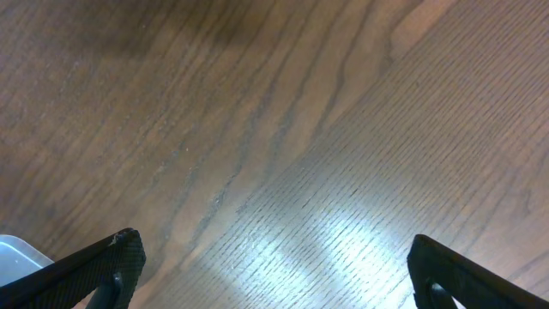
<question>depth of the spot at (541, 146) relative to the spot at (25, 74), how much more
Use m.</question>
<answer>Approximately 0.041 metres.</answer>
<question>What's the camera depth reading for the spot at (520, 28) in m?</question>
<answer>Approximately 0.198 metres.</answer>
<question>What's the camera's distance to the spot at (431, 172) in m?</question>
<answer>Approximately 0.217 metres.</answer>
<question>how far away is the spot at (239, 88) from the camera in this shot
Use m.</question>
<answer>Approximately 0.191 metres.</answer>
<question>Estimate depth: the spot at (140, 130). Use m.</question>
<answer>Approximately 0.192 metres.</answer>
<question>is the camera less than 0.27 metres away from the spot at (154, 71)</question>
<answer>Yes.</answer>
